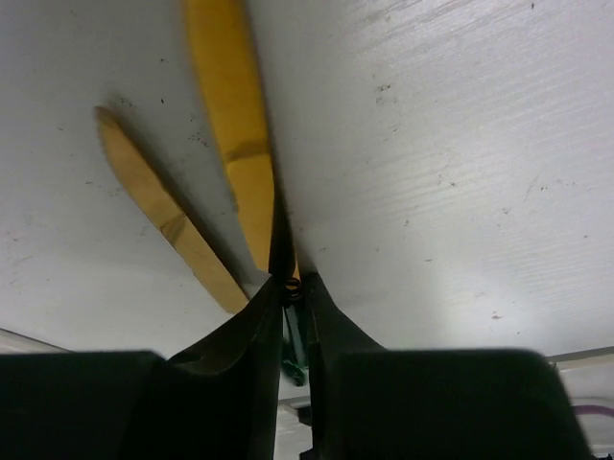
**Question:** Please tell me the depth of pixel column 471, row 325 as seen from the camera.
**Answer:** about 19.0 cm

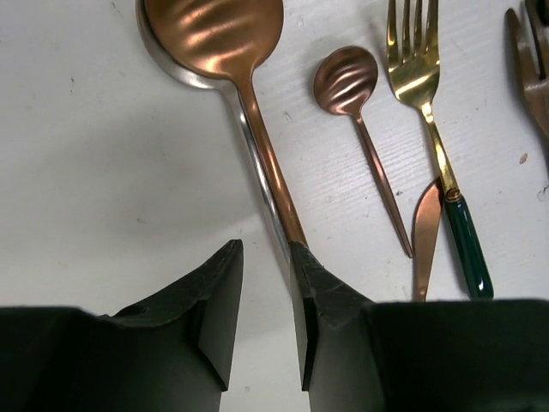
**Question:** Please tell me the depth of pixel column 237, row 396 as seen from the camera.
**Answer:** about 23.1 cm

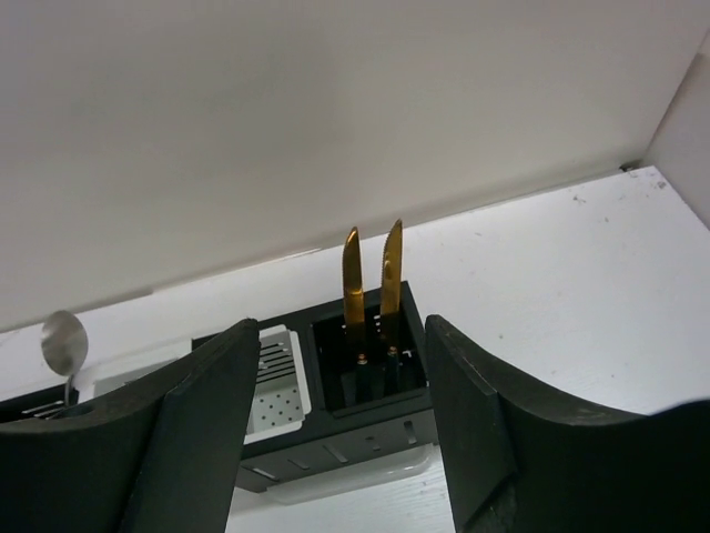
**Question:** Please tell me the depth of pixel column 133, row 241 as seen from the camera.
**Answer:** about 49.0 cm

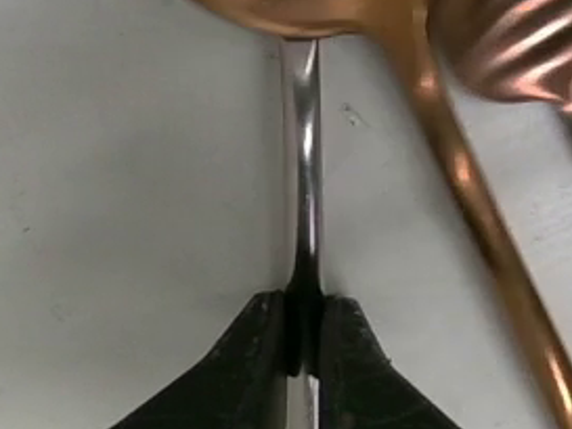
**Question:** Please tell me the depth of pixel column 181, row 61 as seen from the camera.
**Answer:** about 13.2 cm

